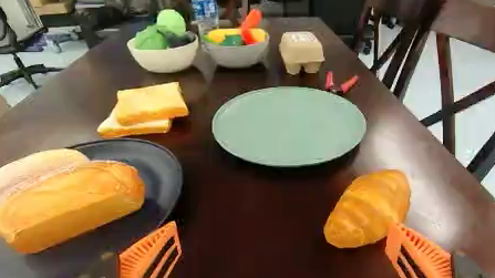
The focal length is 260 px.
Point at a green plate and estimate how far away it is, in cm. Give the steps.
Pixel: (278, 126)
Edge pixels: (213, 130), (365, 123)
Span in pixels = sqrt((365 - 213)**2 + (130 - 123)**2) = 152 px
Actual span ~ 25.1 cm
Distance = focal length * actual span / span in pixels = 260 * 25.1 / 152 = 42.9 cm
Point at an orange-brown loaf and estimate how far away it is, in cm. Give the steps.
Pixel: (74, 202)
Edge pixels: (55, 175), (79, 234)
Span in pixels = sqrt((79 - 55)**2 + (234 - 175)**2) = 64 px
Actual span ~ 6.3 cm
Distance = focal length * actual span / span in pixels = 260 * 6.3 / 64 = 25.6 cm
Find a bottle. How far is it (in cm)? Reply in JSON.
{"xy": [204, 4], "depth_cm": 67.8}
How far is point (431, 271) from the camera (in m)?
0.131
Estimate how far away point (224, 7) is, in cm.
109.1
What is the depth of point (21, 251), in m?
0.252
